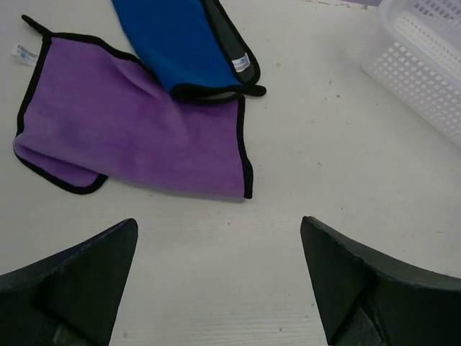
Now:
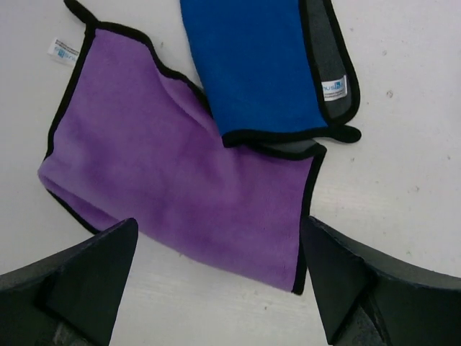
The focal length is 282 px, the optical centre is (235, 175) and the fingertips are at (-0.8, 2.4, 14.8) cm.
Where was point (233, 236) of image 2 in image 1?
[192, 162]
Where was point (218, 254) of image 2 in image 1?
[183, 179]
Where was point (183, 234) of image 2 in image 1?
[151, 170]
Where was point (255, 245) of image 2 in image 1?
[210, 165]
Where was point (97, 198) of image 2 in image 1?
[72, 154]
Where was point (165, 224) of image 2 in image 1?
[135, 165]
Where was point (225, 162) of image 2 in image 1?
[174, 118]
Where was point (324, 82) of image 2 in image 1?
[233, 60]
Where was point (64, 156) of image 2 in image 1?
[37, 129]
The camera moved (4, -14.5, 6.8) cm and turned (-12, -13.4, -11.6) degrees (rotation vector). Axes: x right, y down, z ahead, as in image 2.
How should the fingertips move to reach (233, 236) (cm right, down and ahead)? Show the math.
Same point in image 1: (192, 162)
Lens distortion: small
With the camera's turn undone = (192, 162) rotated by (12, 13.4, 11.6) degrees = (268, 100)
Disparity in y = 100 - 236 = -136 px
Pixels from centre = 100 - 175 = -75 px
Depth = (focal length * move down - pixels from centre * move ahead) / disparity = (282 * (-14.5) - (-75) * 6.8) / (-136) = (-4089 - (-510)) / (-136) = -3579 / (-136) = 26.3 cm
Right of the camera = (x - centre x) * depth / focal length = (233 - 235) * 26.3 / 282 = -0.2 cm
Down from the camera = (y - centre y) * depth / focal length = (236 - 175) * 26.3 / 282 = 5.7 cm
Offset = (right, down, depth) - fingertips = (-0.2, 5.7, 26.3) - (-0.8, 2.4, 14.8) = (0.6, 3.3, 11.5) cm
Would the fingertips close on that exact spot? no
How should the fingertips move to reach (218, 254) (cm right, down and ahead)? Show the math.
Same point in image 1: (183, 179)
Lens distortion: small
With the camera's turn undone = (183, 179) rotated by (12, 13.4, 11.6) degrees = (255, 116)
Disparity in y = 116 - 254 = -138 px
Pixels from centre = 116 - 175 = -59 px
Depth = (focal length * move down - pixels from centre * move ahead) / disparity = (282 * (-14.5) - (-59) * 6.8) / (-138) = (-4089 - (-401.2)) / (-138) = -3687.8 / (-138) = 26.7 cm
Right of the camera = (x - centre x) * depth / focal length = (218 - 235) * 26.7 / 282 = -1.6 cm
Down from the camera = (y - centre y) * depth / focal length = (254 - 175) * 26.7 / 282 = 7.5 cm
Offset = (right, down, depth) - fingertips = (-1.6, 7.5, 26.7) - (-0.8, 2.4, 14.8) = (-0.8, 5.1, 11.9) cm
Would the fingertips close on that exact spot? no
